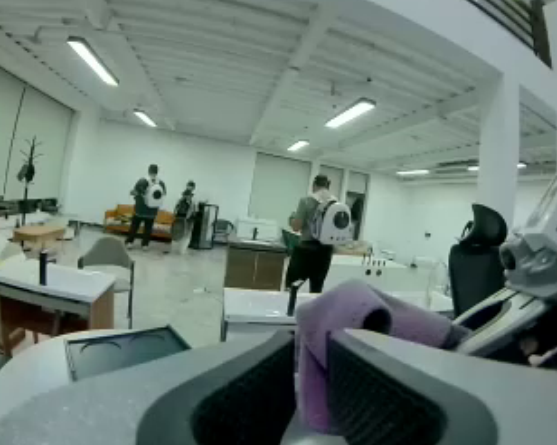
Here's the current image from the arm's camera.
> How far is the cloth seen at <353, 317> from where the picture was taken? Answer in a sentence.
The image puts the cloth seen at <353, 317> at a depth of 0.15 m.
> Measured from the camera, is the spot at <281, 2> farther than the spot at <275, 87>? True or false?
false
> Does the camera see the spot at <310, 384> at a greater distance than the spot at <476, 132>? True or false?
false
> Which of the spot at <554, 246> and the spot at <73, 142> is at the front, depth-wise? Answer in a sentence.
Between the spot at <554, 246> and the spot at <73, 142>, the lens is nearest to the spot at <554, 246>.
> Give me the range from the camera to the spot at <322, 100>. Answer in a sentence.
The camera is separated from the spot at <322, 100> by 3.62 m.
